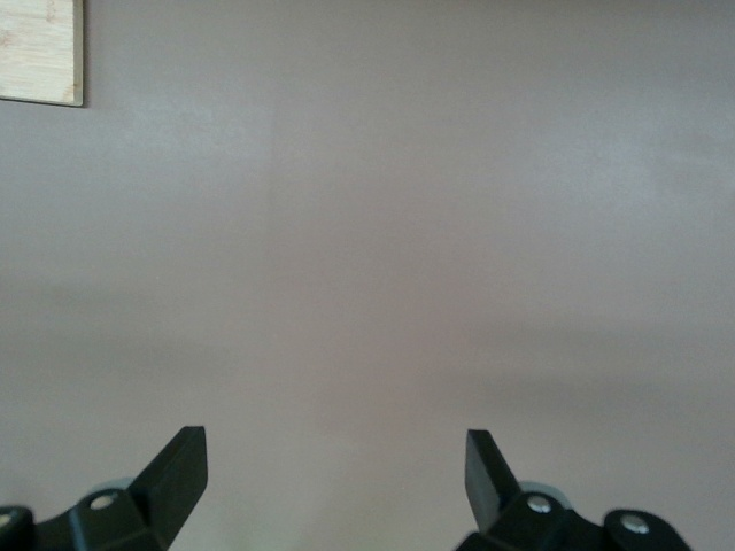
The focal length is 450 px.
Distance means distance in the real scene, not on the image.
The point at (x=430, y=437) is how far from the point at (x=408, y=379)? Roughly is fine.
9 centimetres.
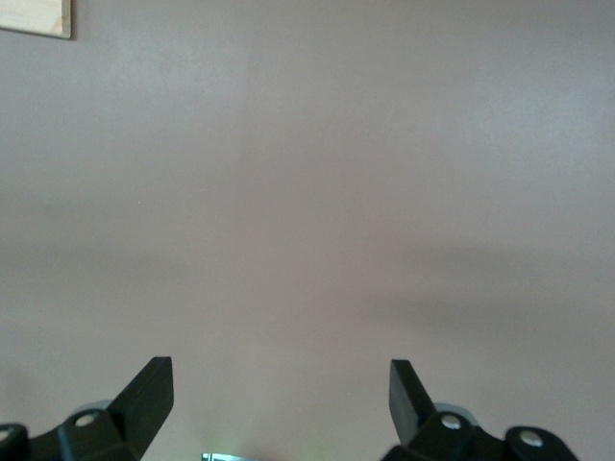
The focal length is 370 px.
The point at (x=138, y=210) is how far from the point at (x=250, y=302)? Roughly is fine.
21 centimetres.
